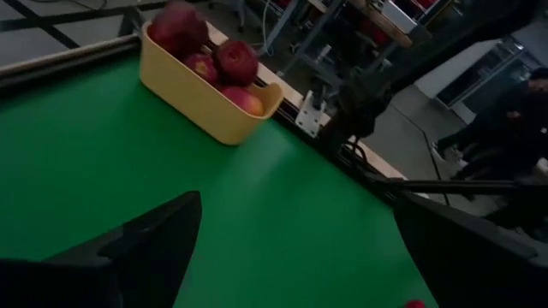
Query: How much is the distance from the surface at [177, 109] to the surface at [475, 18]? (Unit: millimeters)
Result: 480 mm.
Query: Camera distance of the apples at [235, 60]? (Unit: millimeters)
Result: 398 mm.
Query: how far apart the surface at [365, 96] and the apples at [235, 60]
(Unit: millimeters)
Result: 231 mm.
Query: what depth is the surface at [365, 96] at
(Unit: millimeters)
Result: 481 mm.
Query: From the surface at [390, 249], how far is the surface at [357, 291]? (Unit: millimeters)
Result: 143 mm.
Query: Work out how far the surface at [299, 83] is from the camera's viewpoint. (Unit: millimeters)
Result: 2712 mm.
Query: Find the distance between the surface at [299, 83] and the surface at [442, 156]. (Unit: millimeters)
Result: 2679 mm.
